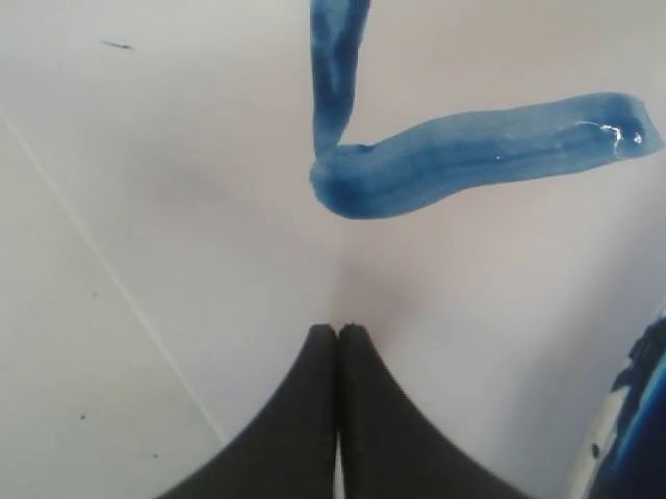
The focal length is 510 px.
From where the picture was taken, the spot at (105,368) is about 115 millimeters away.
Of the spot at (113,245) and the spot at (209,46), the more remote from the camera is the spot at (209,46).
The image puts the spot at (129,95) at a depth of 135 millimeters.
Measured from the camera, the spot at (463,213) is 148 millimeters away.
